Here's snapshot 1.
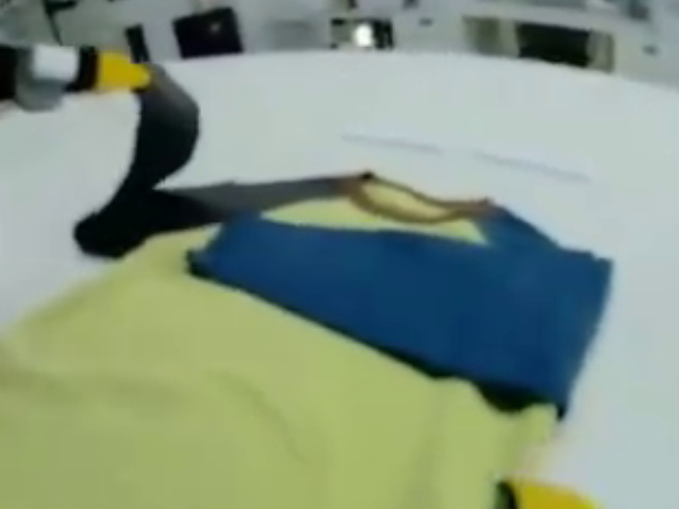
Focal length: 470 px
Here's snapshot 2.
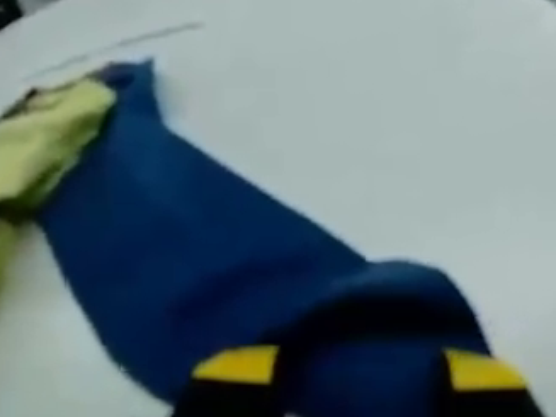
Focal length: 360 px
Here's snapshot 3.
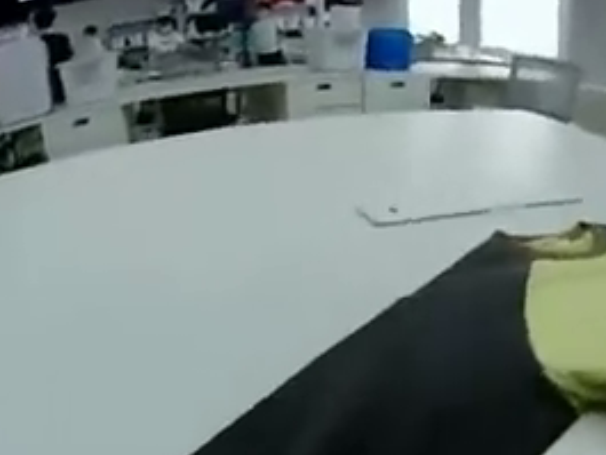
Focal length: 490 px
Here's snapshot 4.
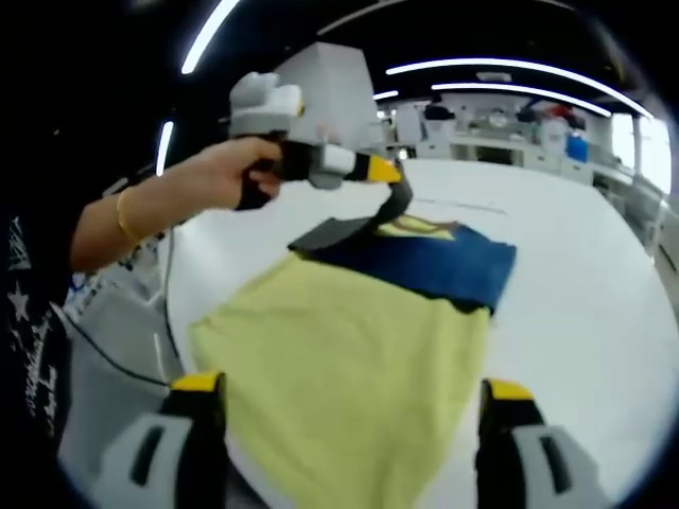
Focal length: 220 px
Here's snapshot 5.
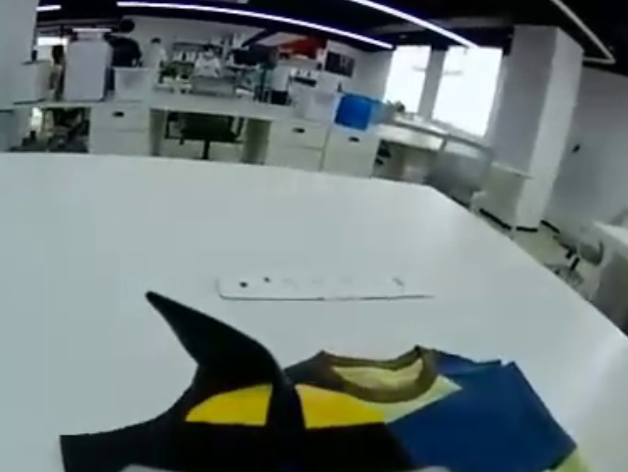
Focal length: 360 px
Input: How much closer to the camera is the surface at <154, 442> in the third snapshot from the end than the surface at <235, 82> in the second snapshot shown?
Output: 5.1 cm.
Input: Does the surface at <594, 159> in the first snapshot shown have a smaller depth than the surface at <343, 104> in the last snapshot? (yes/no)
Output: Yes.
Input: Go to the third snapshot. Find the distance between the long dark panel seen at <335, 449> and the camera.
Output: 20.6 cm.
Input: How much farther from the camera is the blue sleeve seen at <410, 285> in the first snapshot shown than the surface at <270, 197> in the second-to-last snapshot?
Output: 10.8 cm.
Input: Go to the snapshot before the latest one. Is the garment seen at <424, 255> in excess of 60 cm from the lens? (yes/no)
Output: No.
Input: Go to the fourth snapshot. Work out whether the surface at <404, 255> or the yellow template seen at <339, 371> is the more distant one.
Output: The surface at <404, 255>.
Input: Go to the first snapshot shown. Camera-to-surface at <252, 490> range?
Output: 18.8 cm.
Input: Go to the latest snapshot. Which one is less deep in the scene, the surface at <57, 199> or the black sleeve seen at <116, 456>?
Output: The black sleeve seen at <116, 456>.
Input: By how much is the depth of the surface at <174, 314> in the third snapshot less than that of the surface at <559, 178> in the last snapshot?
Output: 400.8 cm.
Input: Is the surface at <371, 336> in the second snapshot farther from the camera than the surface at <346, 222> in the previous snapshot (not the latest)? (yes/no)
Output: No.
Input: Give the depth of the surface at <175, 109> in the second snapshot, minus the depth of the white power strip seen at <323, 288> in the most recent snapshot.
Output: -20.9 cm.
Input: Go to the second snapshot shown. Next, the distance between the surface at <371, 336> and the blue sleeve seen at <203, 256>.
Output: 8.3 cm.
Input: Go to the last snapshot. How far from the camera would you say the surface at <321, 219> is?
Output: 69.4 cm.
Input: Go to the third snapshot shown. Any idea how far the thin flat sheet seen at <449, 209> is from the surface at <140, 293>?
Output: 31.8 cm.
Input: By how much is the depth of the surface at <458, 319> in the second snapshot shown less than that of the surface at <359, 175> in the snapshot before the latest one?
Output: 8.2 cm.
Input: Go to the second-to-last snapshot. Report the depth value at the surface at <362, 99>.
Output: 251.8 cm.
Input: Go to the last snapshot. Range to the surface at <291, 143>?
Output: 233.6 cm.
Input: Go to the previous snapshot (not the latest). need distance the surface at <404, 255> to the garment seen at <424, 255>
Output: 3.0 cm.
